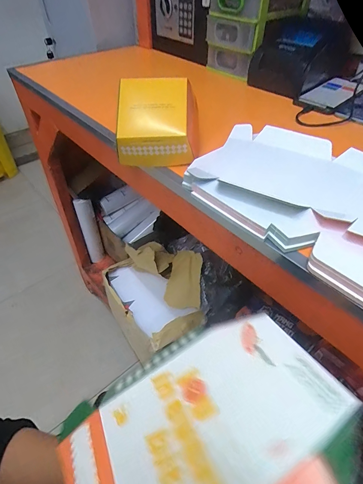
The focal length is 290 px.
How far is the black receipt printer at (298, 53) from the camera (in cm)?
60.5
